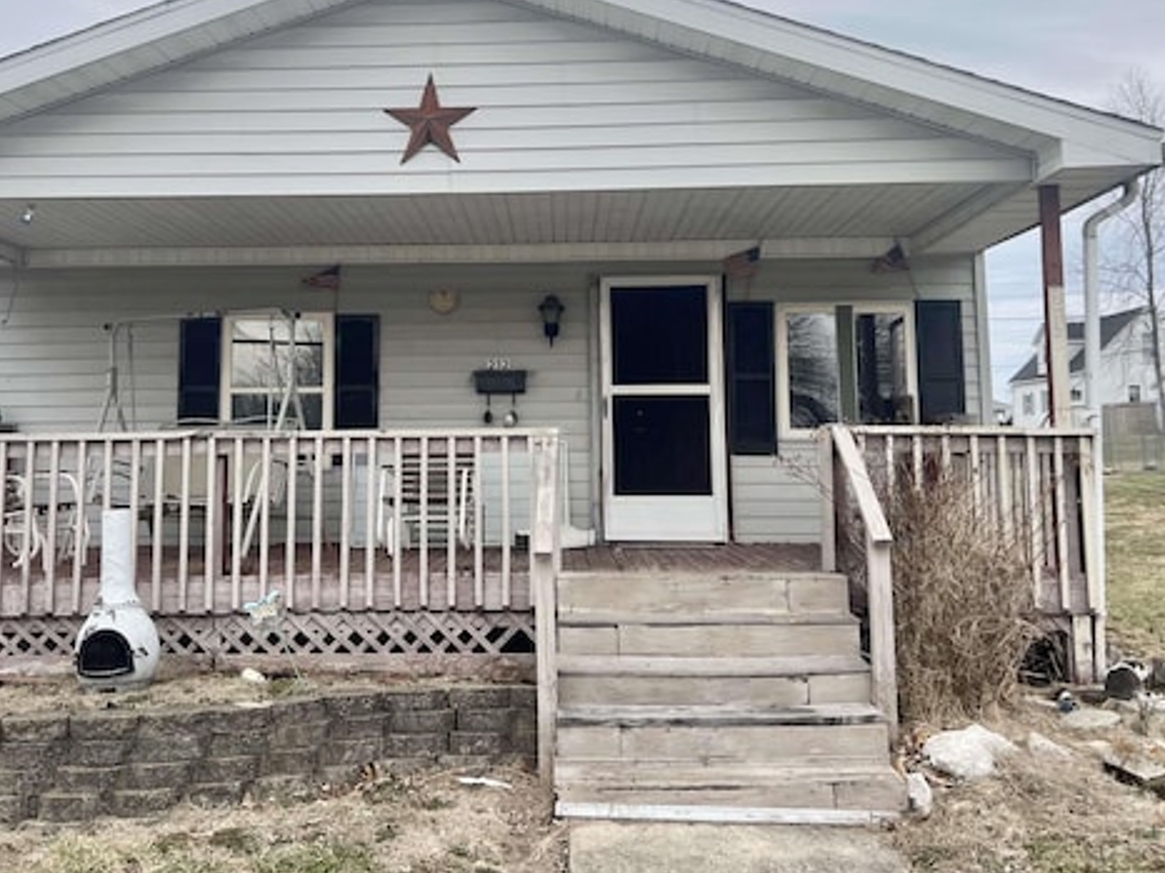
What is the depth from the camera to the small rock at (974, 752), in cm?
401.2
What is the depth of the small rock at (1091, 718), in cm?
445.7
